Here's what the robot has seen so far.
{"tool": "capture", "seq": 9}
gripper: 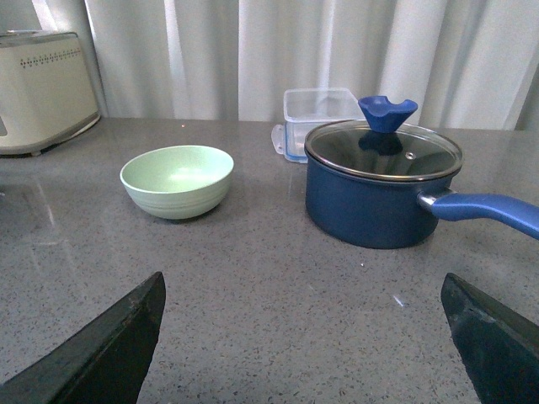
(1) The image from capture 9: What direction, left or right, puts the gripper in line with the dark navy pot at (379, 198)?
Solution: right
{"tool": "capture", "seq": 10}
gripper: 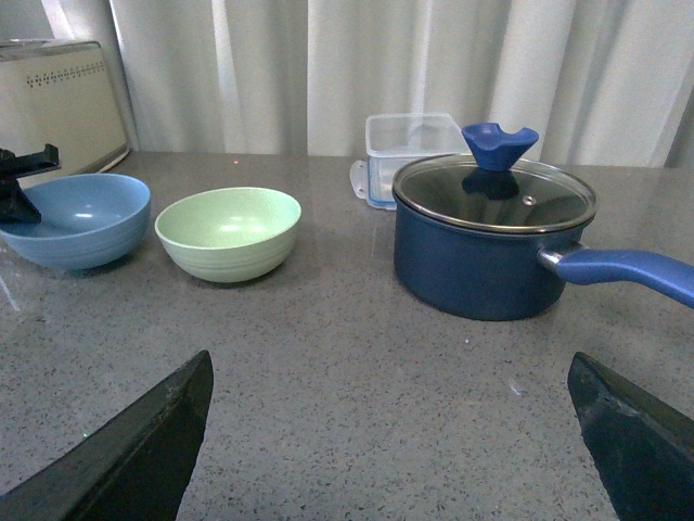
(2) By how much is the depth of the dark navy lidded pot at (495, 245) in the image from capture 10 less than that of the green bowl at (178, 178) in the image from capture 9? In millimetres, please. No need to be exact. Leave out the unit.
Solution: 153
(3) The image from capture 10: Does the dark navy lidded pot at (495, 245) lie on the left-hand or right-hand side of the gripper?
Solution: right
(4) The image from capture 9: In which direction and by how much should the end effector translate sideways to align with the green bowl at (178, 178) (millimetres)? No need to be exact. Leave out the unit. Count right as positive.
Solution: -138
